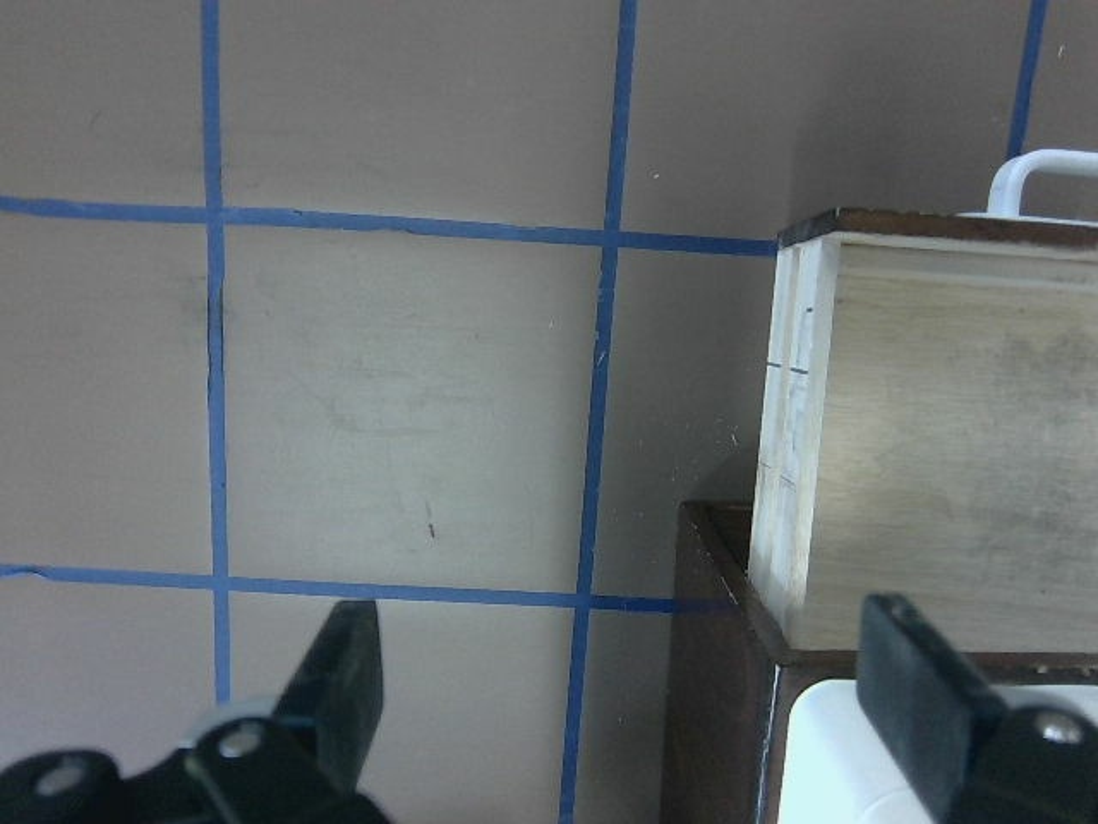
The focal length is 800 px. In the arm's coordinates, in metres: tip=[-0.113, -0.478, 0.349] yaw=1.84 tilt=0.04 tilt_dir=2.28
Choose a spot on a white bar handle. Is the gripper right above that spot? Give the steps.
White bar handle: pixel (1057, 162)
Spot straight below the gripper: (572, 367)
Offset right in the picture ≈ 0.204 m
Offset up in the picture ≈ 0.104 m
Picture right, in the arm's axes = (cos(yaw), sin(yaw)) = (cos(1.84), sin(1.84)) = (-0.266, 0.964)
Picture up, in the arm's axes = (-sin(yaw), cos(yaw)) = (-0.964, -0.266)
Move = offset right · picture right + offset up · picture up = 0.204 · (-0.266, 0.964) + 0.104 · (-0.964, -0.266) = (-0.155, 0.169) m
Target = tip + move = (-0.113, -0.478) + (-0.155, 0.169) = (-0.268, -0.309) m
Distance to move = √((-0.155)² + 0.169²) = 0.229 m
Lined up (within 0.02 m)? 0.229 ≥ 0.02, so no
